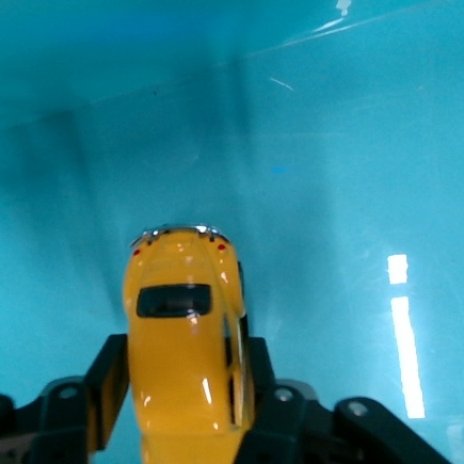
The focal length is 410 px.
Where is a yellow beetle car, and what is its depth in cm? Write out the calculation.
Position in the image: (184, 301)
Endpoints: (128, 351), (246, 340)
Span in pixels = √((246 − 128)² + (351 − 340)²) = 119 px
Physical span ≈ 4.2 cm
Depth = focal length × physical span / span in pixels = 410 × 4.2 / 119 = 14.5 cm
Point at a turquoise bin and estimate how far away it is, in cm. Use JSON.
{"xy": [345, 109], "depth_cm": 15.4}
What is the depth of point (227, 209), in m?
0.167
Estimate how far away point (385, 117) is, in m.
0.152
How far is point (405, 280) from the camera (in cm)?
15.9
